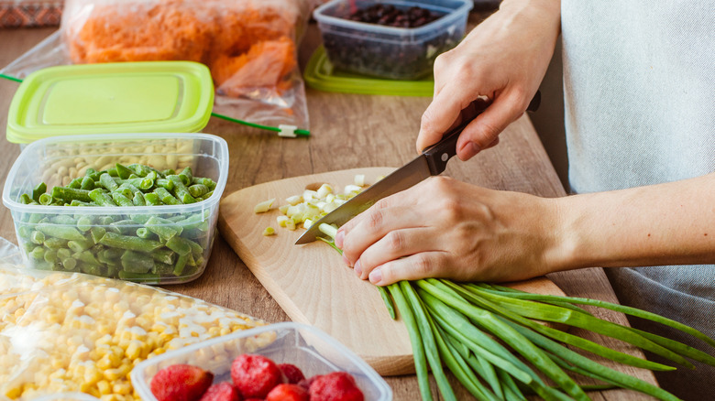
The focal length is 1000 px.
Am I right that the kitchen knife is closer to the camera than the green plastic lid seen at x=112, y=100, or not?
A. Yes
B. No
A.

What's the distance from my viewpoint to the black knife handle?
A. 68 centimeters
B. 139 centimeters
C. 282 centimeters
A.

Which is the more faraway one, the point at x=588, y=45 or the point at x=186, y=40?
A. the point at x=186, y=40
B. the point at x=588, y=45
A.

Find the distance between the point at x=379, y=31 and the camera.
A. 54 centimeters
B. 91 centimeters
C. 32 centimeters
B.

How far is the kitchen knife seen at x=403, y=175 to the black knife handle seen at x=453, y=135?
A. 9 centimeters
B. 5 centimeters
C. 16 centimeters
B.

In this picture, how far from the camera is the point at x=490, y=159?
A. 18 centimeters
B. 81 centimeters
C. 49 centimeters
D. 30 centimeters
B.

